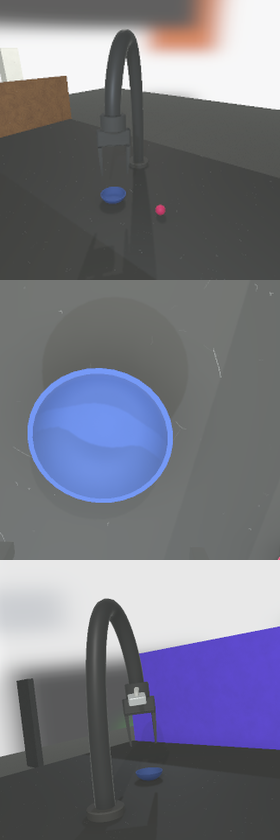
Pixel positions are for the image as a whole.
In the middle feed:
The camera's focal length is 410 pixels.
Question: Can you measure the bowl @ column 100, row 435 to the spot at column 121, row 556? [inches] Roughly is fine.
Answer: 4 inches

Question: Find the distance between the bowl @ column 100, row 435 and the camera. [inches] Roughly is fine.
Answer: 10 inches

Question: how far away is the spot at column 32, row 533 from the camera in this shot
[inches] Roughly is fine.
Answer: 11 inches

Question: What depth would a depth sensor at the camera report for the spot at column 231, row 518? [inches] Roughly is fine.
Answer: 11 inches

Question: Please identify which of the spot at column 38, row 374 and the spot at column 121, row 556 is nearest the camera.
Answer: the spot at column 38, row 374

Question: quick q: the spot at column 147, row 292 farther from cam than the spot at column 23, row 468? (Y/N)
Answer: N

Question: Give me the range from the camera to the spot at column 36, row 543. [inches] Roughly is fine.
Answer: 12 inches

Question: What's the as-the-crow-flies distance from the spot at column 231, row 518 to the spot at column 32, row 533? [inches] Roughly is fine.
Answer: 6 inches

